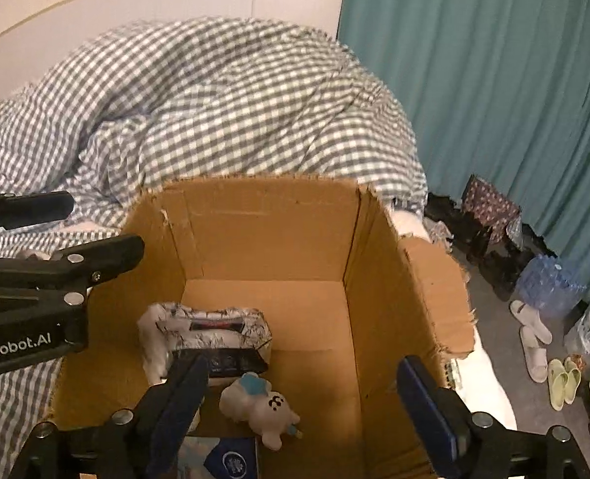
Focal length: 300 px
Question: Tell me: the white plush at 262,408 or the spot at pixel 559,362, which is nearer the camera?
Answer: white plush at 262,408

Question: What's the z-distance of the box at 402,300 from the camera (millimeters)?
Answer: 217

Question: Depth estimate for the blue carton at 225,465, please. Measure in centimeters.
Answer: 19.8

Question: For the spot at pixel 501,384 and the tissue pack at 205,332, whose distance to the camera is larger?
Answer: spot at pixel 501,384

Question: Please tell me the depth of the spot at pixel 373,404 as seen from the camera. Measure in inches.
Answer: 9.4

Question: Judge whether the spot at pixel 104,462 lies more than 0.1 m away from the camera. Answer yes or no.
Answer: no

